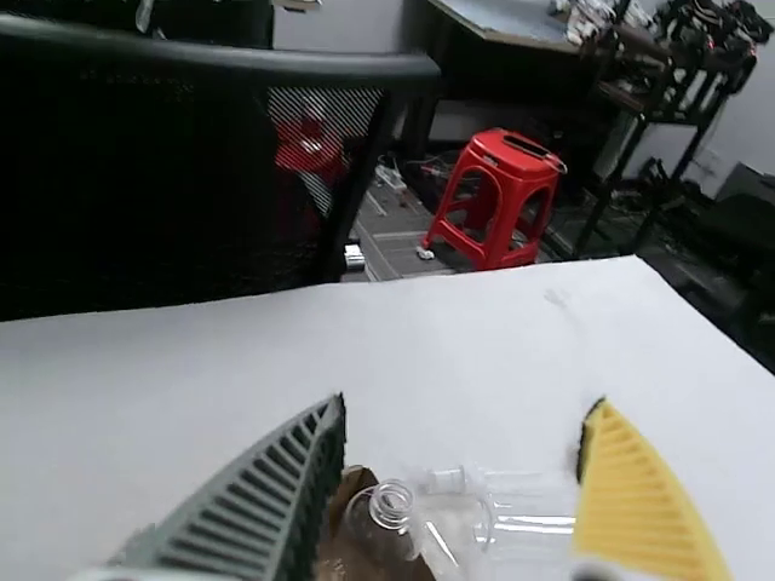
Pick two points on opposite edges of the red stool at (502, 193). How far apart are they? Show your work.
Real size: about 40.3 cm
Opposite edges: (473, 262), (525, 140)
Size in the image = sqrt((525 - 473)^2 + (262 - 140)^2) = 133 px
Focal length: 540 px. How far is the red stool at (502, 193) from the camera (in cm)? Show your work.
Distance = focal length * real size / size in the image = 540 * 40.3 / 133 = 163.6 cm
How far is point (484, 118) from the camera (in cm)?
233.1
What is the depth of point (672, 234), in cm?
215.1
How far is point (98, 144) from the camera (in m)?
0.45
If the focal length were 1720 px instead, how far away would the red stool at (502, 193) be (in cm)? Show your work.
Distance = focal length * real size / size in the image = 1720 * 40.3 / 133 = 521.2 cm
